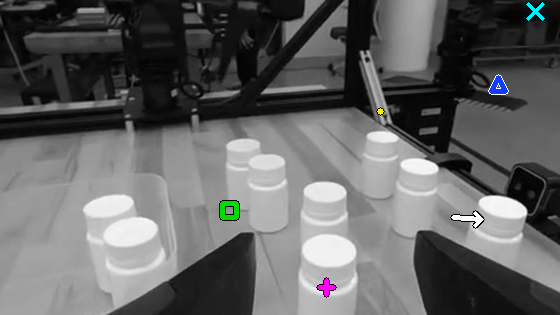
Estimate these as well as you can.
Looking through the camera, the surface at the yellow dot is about 72 cm away.
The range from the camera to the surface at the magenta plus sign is 25 cm.
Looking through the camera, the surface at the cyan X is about 448 cm away.
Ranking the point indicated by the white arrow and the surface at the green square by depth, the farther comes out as the surface at the green square.
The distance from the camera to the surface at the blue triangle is 429 cm.
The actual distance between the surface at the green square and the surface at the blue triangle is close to 465 cm.
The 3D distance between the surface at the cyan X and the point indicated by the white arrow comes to 531 cm.
